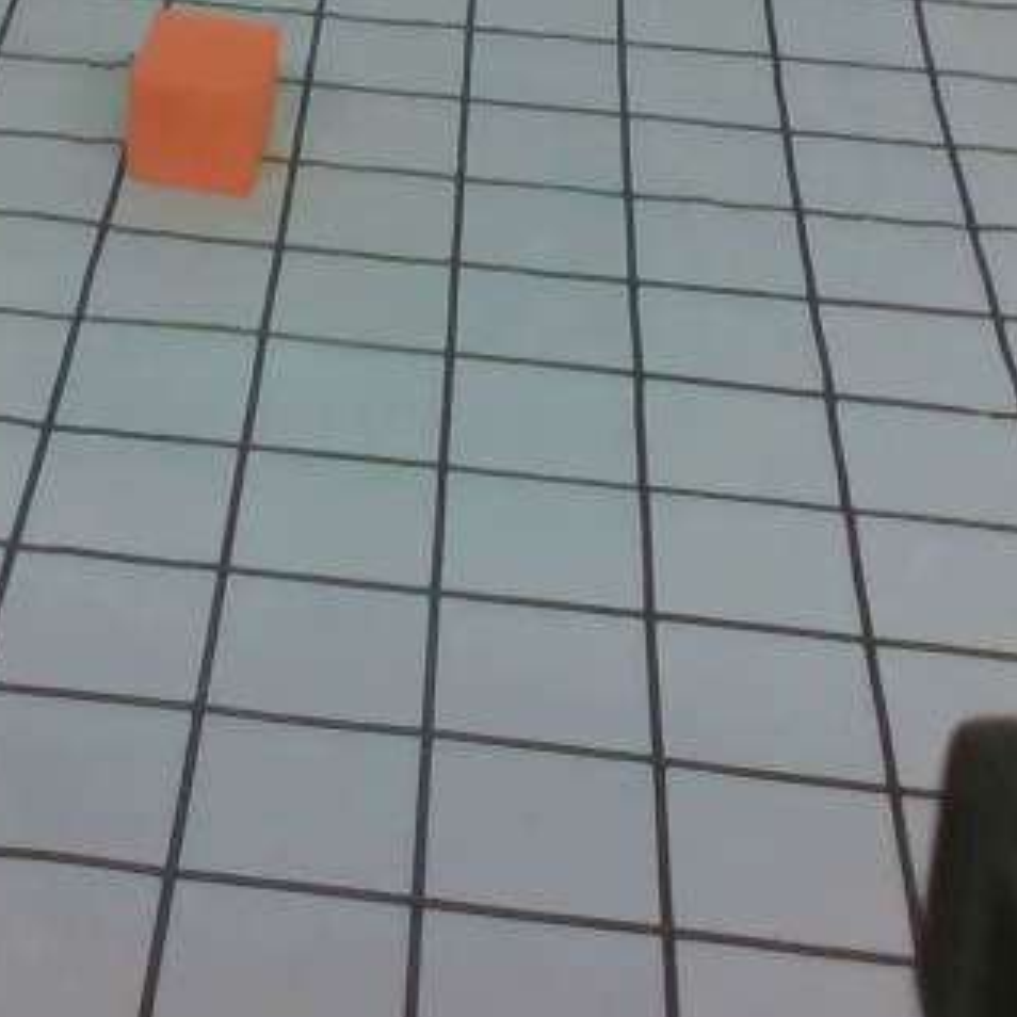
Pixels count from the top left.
In an unaltered print of this photo, which half, right or left, should you tell a friend to check for the orange cube @ <203, 78>?
left
If the orange cube @ <203, 78> were nudged away from the picture's centre line, which way would it travel, right or left?
left
